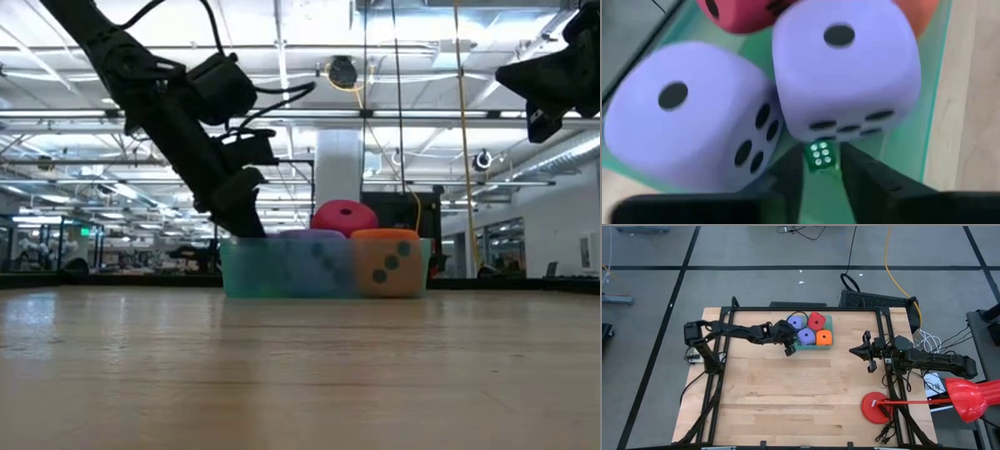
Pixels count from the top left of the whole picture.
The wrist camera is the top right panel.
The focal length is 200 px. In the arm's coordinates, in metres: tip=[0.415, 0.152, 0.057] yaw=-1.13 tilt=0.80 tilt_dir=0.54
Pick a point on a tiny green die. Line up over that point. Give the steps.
Tiny green die: at (818, 154)
Going straight down, the gripper lands at: (821, 149)
Gap right in the image ~ -0.002 m
Gap up in the image ~ -0.004 m
Image right, in the arm's axes = (cos(yaw), sin(yaw)) = (cos(-1.13), sin(-1.13)) = (0.427, -0.904)
Image up, in the arm's axes = (-sin(yaw), cos(yaw)) = (0.904, 0.427)
Move = gap right * image right + gap up * image up = -0.002 * (0.427, -0.904) + (-0.004) * (0.904, 0.427) = (-0.004, 0.000) m
Goal = tip + move = (0.415, 0.152) + (-0.004, 0.000) = (0.411, 0.152) m
Length of the move = sqrt((-0.004)**2 + 0.000**2) = 0.004 m
Lined up already (within 0.02 m)? 0.004 < 0.02, so yes
